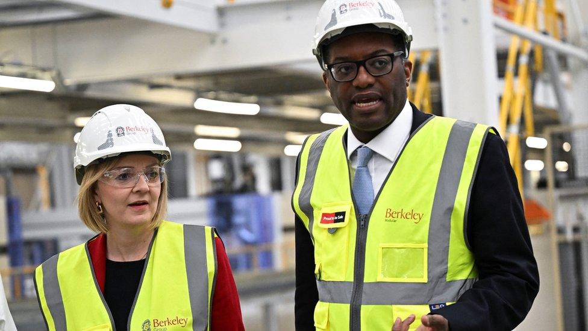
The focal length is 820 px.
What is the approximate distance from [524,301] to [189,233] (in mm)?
1195

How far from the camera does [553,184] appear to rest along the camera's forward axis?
821 cm

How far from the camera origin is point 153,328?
2.66 meters

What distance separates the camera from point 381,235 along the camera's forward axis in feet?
7.59

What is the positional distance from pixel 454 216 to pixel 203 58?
6.48m

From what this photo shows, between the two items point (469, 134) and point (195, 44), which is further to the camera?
point (195, 44)

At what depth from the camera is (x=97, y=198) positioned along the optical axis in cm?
291

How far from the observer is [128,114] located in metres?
2.95

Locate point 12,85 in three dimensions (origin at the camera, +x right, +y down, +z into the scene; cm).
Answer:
(-305, -87, 888)

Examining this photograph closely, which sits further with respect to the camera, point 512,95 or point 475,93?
point 512,95

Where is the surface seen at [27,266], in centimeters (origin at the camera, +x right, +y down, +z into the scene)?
(-630, 239, 1936)

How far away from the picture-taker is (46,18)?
8.55 metres

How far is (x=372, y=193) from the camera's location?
7.86 ft

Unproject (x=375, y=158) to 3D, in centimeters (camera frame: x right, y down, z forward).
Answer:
(24, -2, 242)

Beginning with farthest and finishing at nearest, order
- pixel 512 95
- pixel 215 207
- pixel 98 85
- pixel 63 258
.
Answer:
pixel 215 207, pixel 98 85, pixel 512 95, pixel 63 258

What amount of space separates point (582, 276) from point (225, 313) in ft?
20.0

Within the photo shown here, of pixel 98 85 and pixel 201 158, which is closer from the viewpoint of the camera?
pixel 98 85

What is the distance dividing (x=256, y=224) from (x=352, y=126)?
1931 centimetres

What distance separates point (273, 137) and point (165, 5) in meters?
15.9

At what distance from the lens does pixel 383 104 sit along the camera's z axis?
90.7 inches

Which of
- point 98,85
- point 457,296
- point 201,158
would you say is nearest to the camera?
point 457,296

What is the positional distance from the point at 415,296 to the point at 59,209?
19.3m

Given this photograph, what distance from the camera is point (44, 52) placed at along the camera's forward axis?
362 inches
